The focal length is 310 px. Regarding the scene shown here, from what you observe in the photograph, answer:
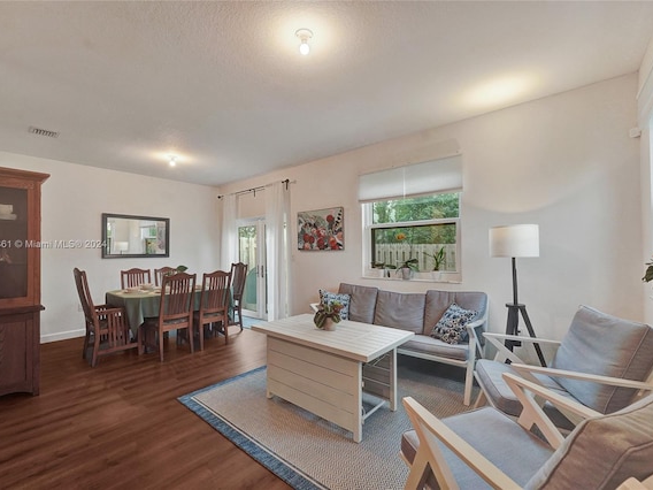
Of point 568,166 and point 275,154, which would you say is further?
point 275,154

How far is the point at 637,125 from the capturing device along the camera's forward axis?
7.98 ft

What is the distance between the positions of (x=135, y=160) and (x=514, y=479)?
529cm

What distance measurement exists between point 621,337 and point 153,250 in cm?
604

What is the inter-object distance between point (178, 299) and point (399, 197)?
9.74 ft

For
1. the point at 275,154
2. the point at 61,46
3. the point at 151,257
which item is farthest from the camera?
the point at 151,257

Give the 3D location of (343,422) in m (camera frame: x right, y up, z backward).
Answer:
(0.11, -1.20, -2.12)

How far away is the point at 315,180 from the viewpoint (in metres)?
4.70

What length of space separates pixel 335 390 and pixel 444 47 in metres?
2.43

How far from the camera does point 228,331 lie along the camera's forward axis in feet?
15.6

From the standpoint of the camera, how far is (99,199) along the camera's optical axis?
4.92 meters

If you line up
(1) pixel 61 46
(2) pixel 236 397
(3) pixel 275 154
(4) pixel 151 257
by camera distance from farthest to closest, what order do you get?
(4) pixel 151 257 > (3) pixel 275 154 > (2) pixel 236 397 > (1) pixel 61 46

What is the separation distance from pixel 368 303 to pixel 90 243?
4303 mm

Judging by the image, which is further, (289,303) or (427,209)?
(289,303)

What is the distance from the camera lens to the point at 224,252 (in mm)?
6230

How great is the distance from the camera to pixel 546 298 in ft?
9.33

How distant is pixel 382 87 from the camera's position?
2621mm

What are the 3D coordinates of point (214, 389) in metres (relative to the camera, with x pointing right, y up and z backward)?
(-1.01, -1.30, -2.84)

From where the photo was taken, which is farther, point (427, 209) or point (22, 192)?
point (427, 209)

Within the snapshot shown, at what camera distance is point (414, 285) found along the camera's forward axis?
3.63 m

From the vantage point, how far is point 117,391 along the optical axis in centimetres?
280

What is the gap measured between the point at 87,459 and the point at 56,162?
432 centimetres

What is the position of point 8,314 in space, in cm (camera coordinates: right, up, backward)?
(-267, -58, -265)
